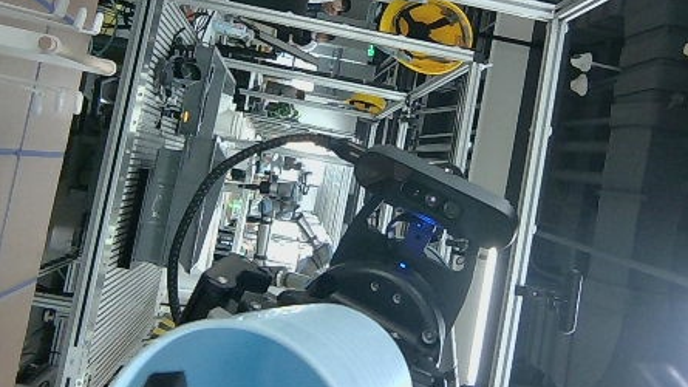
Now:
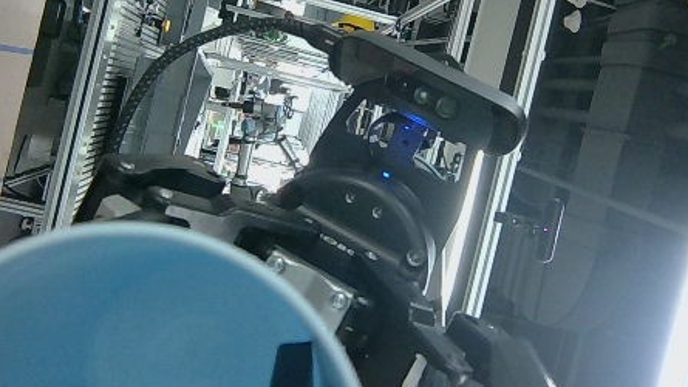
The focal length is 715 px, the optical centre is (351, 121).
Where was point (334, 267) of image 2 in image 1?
hidden
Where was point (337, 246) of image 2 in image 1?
hidden
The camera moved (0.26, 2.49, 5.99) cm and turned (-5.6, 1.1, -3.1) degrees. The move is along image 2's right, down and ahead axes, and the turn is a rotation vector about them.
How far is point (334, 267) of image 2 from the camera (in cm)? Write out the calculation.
Same point in image 1: hidden, so can't triangulate
Depth ≈ 24.0 cm
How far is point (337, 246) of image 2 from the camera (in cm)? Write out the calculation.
Same point in image 1: hidden, so can't triangulate
Depth ≈ 24.4 cm
